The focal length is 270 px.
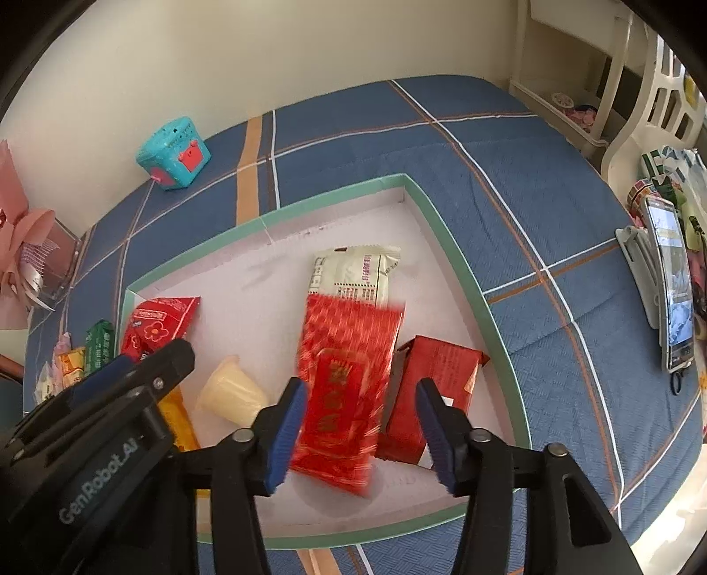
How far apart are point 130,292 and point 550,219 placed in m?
0.417

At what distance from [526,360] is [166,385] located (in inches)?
8.18

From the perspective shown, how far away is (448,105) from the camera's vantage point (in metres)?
0.280

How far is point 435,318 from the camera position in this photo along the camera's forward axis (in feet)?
0.585

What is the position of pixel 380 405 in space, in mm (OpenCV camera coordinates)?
(11, 49, 136)

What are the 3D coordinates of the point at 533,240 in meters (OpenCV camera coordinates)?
(0.148, -0.060, 0.190)

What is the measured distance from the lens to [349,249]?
0.187 meters

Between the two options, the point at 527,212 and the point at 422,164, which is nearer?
the point at 527,212

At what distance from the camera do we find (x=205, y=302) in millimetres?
212

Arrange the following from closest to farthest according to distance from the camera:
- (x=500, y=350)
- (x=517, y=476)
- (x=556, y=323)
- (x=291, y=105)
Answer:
(x=517, y=476) → (x=500, y=350) → (x=556, y=323) → (x=291, y=105)

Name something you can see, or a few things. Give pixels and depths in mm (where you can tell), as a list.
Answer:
- stand [642, 269]
- red box [438, 366]: 142 mm
- blurred red patterned packet [349, 376]: 146 mm

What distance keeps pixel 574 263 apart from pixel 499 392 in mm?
139

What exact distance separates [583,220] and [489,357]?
192mm

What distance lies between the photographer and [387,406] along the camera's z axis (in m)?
0.152

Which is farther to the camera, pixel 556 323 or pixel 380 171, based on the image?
pixel 380 171

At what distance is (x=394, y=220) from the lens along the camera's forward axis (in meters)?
0.213

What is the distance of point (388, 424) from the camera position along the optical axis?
13.5 centimetres

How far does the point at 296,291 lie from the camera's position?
0.202m
